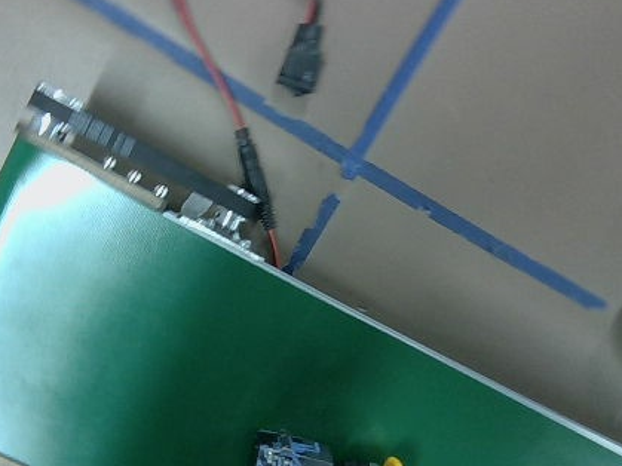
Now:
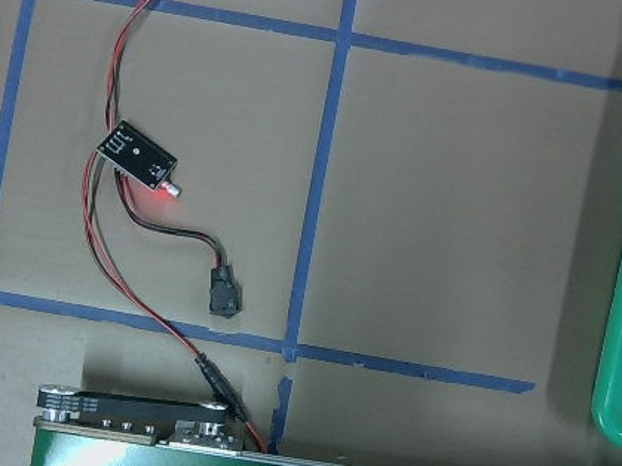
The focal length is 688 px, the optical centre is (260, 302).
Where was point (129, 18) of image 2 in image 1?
out of view
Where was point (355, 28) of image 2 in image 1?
out of view
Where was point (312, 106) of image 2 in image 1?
out of view
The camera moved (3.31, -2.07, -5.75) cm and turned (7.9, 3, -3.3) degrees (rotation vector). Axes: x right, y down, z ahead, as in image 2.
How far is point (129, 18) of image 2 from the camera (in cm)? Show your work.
Same point in image 1: out of view, so can't triangulate
Estimated depth ~ 52.3 cm
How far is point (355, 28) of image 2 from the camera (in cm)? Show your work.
Same point in image 1: out of view, so can't triangulate
Estimated depth ~ 52.7 cm
